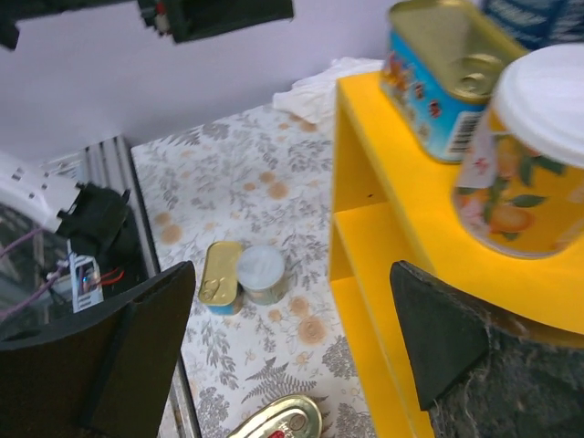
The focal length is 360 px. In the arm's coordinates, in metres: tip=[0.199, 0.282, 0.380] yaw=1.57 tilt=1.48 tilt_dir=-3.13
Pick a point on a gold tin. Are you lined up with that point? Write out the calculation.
Gold tin: at (293, 417)
Where the gripper would land if lowered straight down: (313, 398)
Gap right in the image ~ -0.025 m
Gap up in the image ~ -0.019 m
Image right, in the arm's axes = (cos(yaw), sin(yaw)) = (cos(1.57), sin(1.57)) = (0.001, 1.000)
Image up, in the arm's axes = (-sin(yaw), cos(yaw)) = (-1.000, 0.001)
Move = gap right * image right + gap up * image up = -0.025 * (0.001, 1.000) + (-0.019) * (-1.000, 0.001) = (0.019, -0.025) m
Target = tip + move = (0.199, 0.282) + (0.019, -0.025) = (0.218, 0.257) m
Distance to move = sqrt(0.019**2 + (-0.025)**2) = 0.031 m
Lined up (within 0.02 m)? 0.031 >= 0.02, so no
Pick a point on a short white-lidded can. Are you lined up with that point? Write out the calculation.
Short white-lidded can: at (260, 265)
Where the gripper would land if lowered straight down: (313, 398)
Gap right in the image ~ -0.069 m
Gap up in the image ~ 0.165 m
Image right, in the arm's axes = (cos(yaw), sin(yaw)) = (cos(1.57), sin(1.57)) = (0.001, 1.000)
Image up, in the arm's axes = (-sin(yaw), cos(yaw)) = (-1.000, 0.001)
Move = gap right * image right + gap up * image up = -0.069 * (0.001, 1.000) + 0.165 * (-1.000, 0.001) = (-0.165, -0.069) m
Target = tip + move = (0.199, 0.282) + (-0.165, -0.069) = (0.034, 0.213) m
Distance to move = sqrt((-0.165)**2 + (-0.069)**2) = 0.179 m
Lined up (within 0.02 m)? 0.179 >= 0.02, so no
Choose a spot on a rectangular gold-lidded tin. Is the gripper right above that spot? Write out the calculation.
Rectangular gold-lidded tin: at (220, 292)
Where the gripper would land if lowered straight down: (313, 398)
Gap right in the image ~ -0.127 m
Gap up in the image ~ 0.135 m
Image right, in the arm's axes = (cos(yaw), sin(yaw)) = (cos(1.57), sin(1.57)) = (0.001, 1.000)
Image up, in the arm's axes = (-sin(yaw), cos(yaw)) = (-1.000, 0.001)
Move = gap right * image right + gap up * image up = -0.127 * (0.001, 1.000) + 0.135 * (-1.000, 0.001) = (-0.135, -0.127) m
Target = tip + move = (0.199, 0.282) + (-0.135, -0.127) = (0.064, 0.155) m
Distance to move = sqrt((-0.135)**2 + (-0.127)**2) = 0.185 m
Lined up (within 0.02 m)? 0.185 >= 0.02, so no
